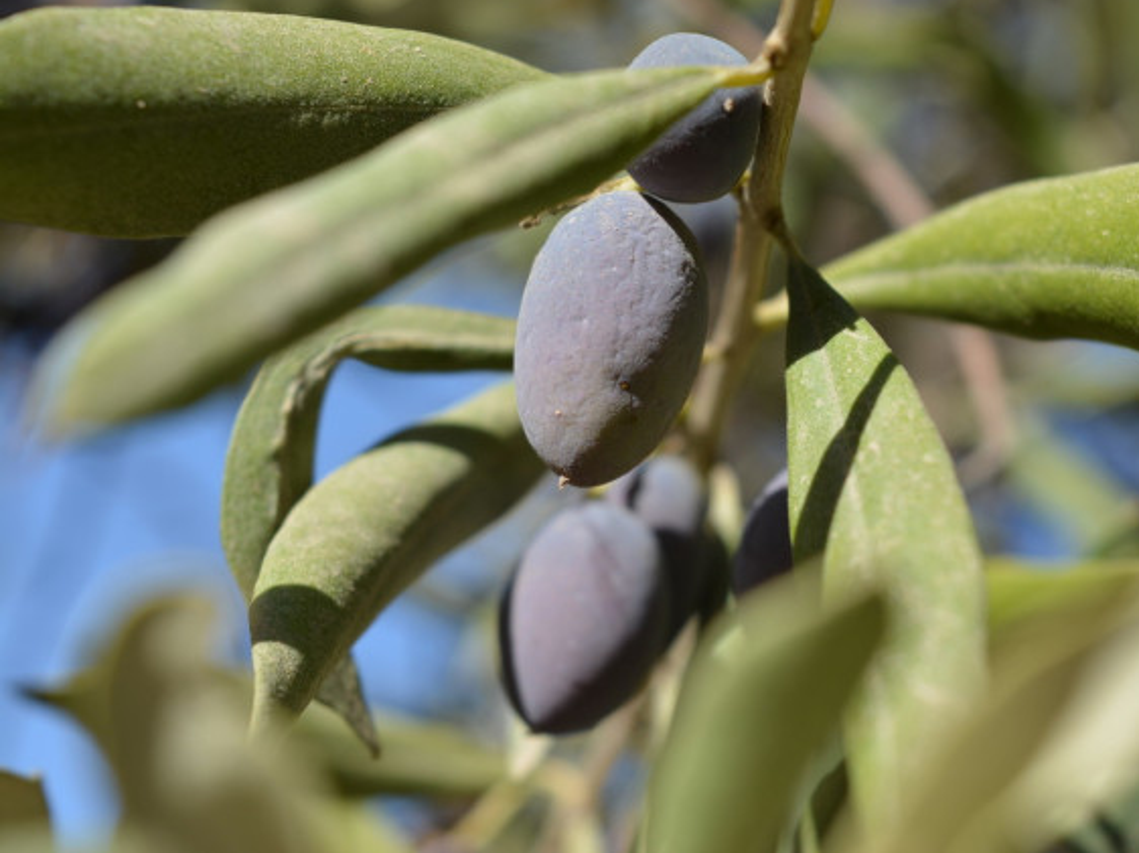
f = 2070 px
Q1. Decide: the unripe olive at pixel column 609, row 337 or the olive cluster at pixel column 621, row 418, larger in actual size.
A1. the olive cluster

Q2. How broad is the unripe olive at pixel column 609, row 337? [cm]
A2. about 1.4cm

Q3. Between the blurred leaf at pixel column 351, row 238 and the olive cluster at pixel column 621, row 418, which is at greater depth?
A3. the olive cluster

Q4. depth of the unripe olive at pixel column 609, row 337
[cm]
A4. about 15.1cm

